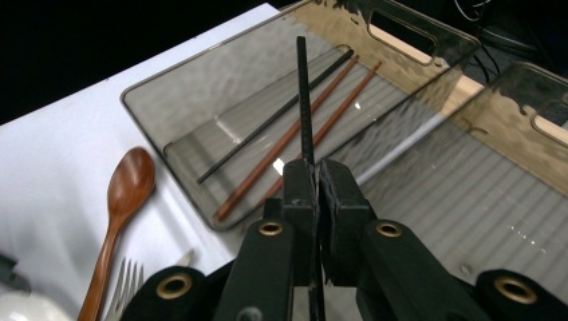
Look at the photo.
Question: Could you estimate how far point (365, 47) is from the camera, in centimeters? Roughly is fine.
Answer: 34 cm

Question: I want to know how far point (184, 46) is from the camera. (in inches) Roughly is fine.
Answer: 15 in

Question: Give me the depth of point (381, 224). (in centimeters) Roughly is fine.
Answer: 7 cm

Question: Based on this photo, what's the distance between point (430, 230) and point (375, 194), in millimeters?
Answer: 59 mm

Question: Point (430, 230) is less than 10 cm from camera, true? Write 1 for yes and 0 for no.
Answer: 0

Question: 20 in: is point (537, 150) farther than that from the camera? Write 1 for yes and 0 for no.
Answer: 0

